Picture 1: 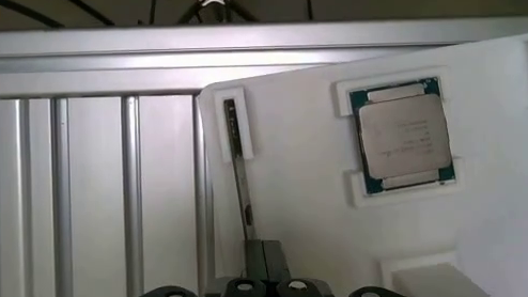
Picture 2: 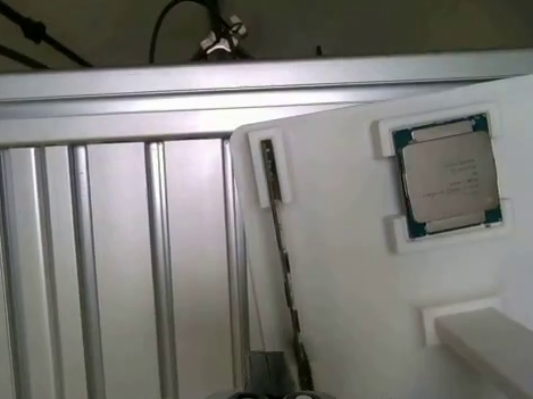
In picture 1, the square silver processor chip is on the right.
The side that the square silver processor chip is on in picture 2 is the right.
